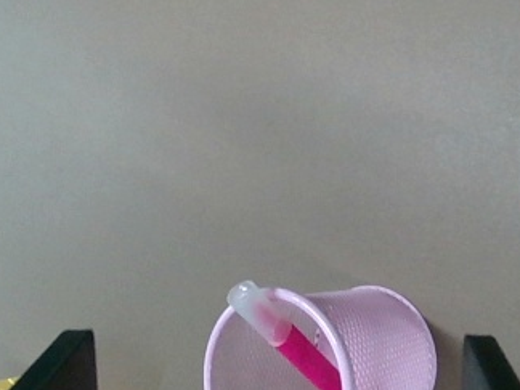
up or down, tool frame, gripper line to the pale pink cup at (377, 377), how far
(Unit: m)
0.070 down
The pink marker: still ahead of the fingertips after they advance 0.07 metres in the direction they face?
yep
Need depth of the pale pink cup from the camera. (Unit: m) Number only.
0.307
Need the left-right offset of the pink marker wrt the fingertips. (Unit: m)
0.010 right
